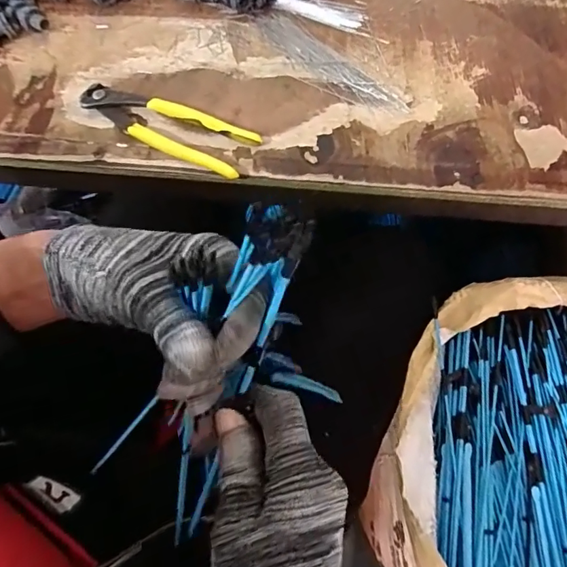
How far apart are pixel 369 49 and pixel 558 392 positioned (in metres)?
0.362

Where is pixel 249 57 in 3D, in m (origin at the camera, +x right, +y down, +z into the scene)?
(-0.031, -0.225, 0.443)

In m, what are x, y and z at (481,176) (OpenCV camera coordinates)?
(0.168, -0.092, 0.362)

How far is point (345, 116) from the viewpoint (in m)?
0.402

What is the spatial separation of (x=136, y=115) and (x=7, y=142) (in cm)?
11.0

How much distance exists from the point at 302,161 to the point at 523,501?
1.085 ft

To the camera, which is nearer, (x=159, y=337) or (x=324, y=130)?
(x=159, y=337)

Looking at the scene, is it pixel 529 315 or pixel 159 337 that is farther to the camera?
pixel 529 315

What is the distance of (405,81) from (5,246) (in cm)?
33.6

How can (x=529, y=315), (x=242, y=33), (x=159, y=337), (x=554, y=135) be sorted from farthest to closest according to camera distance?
(x=242, y=33) → (x=529, y=315) → (x=554, y=135) → (x=159, y=337)

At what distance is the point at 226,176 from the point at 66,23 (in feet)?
0.868

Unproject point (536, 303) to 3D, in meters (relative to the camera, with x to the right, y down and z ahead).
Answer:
(0.232, 0.017, 0.399)

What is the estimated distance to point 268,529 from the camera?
0.246 m

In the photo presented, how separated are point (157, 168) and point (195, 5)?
20.0 cm

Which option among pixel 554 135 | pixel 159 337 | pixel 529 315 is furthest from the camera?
pixel 529 315

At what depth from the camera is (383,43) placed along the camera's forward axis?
42.3cm

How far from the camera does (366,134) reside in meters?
0.393

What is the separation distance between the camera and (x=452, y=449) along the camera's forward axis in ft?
1.314

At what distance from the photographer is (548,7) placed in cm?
41.4

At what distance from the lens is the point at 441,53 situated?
1.349ft

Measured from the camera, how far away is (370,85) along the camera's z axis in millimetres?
410

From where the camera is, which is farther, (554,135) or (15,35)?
(15,35)

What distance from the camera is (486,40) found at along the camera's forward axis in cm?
41.0
